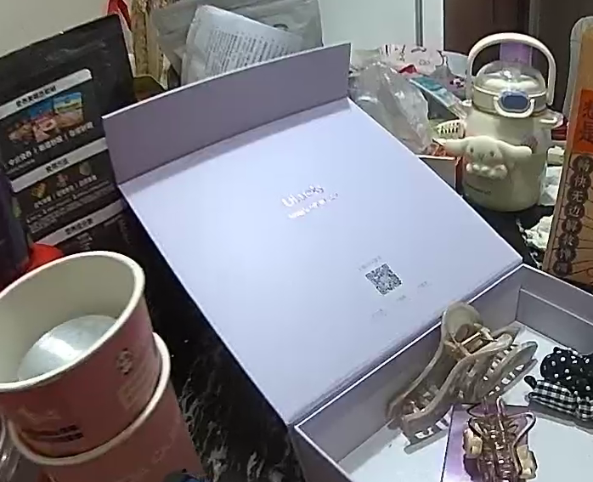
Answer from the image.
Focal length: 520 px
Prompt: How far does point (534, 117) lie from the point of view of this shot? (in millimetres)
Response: Around 487 mm

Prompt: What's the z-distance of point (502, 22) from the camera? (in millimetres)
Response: Around 3479 mm

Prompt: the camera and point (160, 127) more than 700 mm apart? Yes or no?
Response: No

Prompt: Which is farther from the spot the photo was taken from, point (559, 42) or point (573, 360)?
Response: Point (559, 42)

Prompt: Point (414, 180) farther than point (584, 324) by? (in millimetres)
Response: Around 71 mm

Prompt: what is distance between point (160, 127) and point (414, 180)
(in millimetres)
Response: Around 201 mm

